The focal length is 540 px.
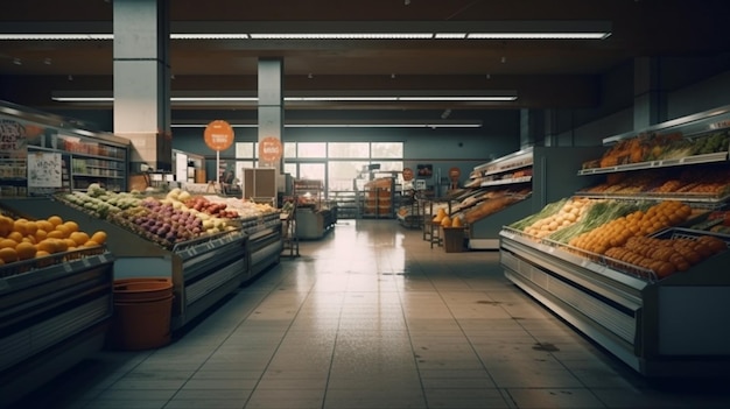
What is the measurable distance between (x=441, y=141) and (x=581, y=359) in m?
23.0

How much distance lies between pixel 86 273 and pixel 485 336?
10.0 feet

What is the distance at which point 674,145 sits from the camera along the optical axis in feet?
19.1

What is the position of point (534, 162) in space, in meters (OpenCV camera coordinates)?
(2.91, -0.72, 9.22)

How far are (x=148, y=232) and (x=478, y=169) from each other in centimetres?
1283

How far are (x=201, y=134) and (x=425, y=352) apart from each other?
23.8m

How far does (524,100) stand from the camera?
1680 centimetres

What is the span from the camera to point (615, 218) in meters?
5.12

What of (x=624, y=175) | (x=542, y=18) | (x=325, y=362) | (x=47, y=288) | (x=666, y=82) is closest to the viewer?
(x=47, y=288)

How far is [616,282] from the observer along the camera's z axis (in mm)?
3637

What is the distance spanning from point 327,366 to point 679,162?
404 cm

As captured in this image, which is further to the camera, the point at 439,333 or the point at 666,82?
the point at 666,82

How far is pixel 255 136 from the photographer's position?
2594cm

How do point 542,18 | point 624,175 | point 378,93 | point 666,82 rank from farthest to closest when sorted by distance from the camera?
point 378,93
point 666,82
point 542,18
point 624,175

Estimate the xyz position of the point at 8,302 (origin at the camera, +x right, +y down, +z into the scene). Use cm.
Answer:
(-182, 50, 275)

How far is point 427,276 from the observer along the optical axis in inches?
303

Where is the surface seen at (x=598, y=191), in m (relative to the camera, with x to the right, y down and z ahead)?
(3.20, -0.18, 7.35)

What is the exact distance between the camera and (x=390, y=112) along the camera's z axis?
77.7ft

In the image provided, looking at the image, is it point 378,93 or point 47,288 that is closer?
point 47,288

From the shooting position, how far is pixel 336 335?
4.50 m

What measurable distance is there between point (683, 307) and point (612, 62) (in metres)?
13.3

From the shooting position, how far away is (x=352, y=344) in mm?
4215
